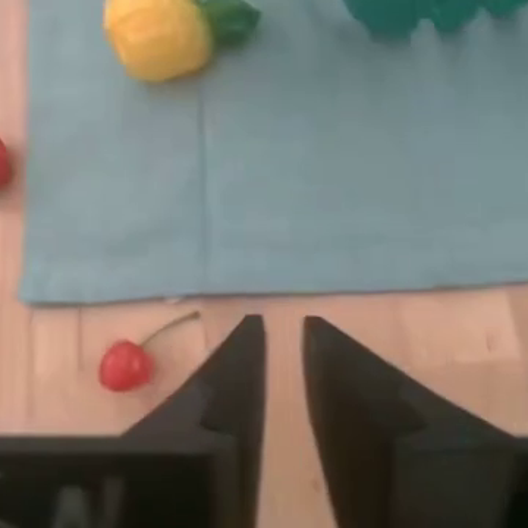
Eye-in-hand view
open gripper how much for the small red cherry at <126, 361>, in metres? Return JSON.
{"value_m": 0.024}

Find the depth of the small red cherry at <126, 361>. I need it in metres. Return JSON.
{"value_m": 0.225}

